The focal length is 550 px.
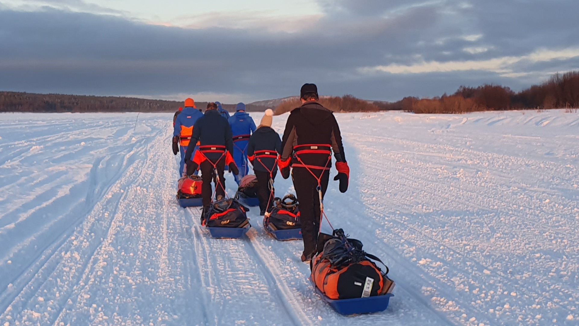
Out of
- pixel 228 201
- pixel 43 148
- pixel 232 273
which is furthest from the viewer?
pixel 43 148

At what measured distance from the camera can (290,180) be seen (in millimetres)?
13961

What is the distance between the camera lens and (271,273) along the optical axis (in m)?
6.30

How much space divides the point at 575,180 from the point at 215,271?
7971 millimetres

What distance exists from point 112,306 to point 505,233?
551cm

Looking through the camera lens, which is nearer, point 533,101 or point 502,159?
point 502,159

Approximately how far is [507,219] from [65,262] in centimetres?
652

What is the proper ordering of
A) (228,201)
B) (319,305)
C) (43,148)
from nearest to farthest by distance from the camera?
1. (319,305)
2. (228,201)
3. (43,148)

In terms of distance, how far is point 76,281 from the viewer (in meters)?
5.91

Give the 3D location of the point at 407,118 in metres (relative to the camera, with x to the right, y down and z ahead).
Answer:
(5.98, -2.25, 27.92)

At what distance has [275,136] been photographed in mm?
10039

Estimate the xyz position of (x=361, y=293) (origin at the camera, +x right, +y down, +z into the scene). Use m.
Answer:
(0.65, 1.18, 5.00)

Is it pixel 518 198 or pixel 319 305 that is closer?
pixel 319 305

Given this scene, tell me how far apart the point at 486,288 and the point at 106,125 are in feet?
133

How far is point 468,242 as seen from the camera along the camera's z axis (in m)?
7.50

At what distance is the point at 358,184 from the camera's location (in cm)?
1282

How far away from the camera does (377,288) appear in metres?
5.03

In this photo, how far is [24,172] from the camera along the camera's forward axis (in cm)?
1426

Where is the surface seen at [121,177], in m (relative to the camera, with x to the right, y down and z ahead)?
(-4.32, 0.38, 14.23)

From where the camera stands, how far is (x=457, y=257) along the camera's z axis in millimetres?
6828

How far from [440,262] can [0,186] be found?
972 cm

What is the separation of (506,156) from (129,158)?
12.1 meters

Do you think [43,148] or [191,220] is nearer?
[191,220]
